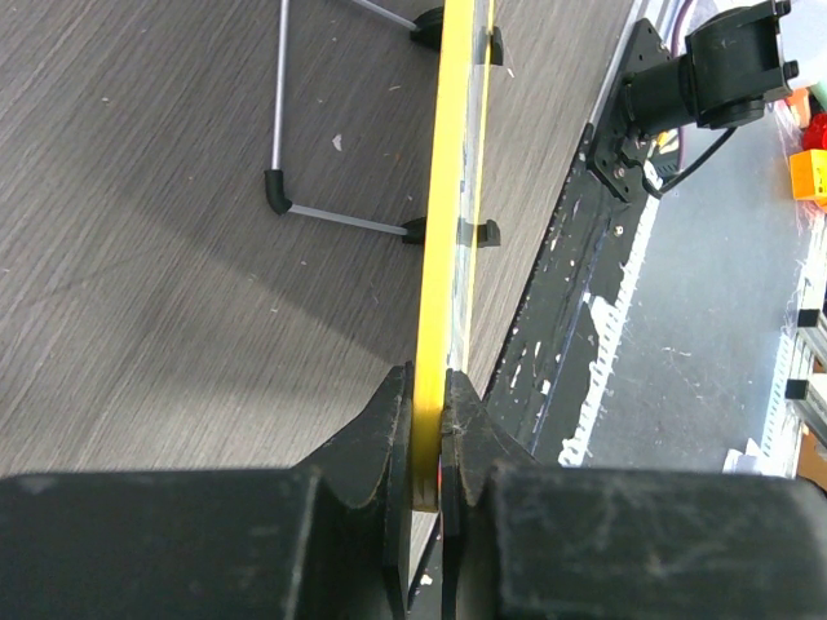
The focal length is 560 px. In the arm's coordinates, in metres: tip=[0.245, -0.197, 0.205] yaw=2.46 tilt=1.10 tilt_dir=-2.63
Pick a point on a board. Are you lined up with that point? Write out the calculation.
Board: at (441, 319)
Spot straight below the gripper: (215, 373)
Gap right in the image ≈ -0.019 m, after correcting for the viewing angle (in raw pixels, the point is right of the landing spot)
Gap up in the image ≈ 0.013 m
Image right, in the arm's axes = (cos(yaw), sin(yaw)) = (cos(2.46), sin(2.46)) = (-0.777, 0.630)
Image up, in the arm's axes = (-sin(yaw), cos(yaw)) = (-0.630, -0.777)
Move = gap right * image right + gap up * image up = -0.019 * (-0.777, 0.630) + 0.013 * (-0.630, -0.777) = (0.007, -0.022) m
New position = tip + move = (0.245, -0.197) + (0.007, -0.022) = (0.252, -0.219) m
Length of the move = sqrt(0.007^2 + (-0.022)^2) = 0.023 m
Lined up (within 0.02 m)? 0.023 >= 0.02, so no
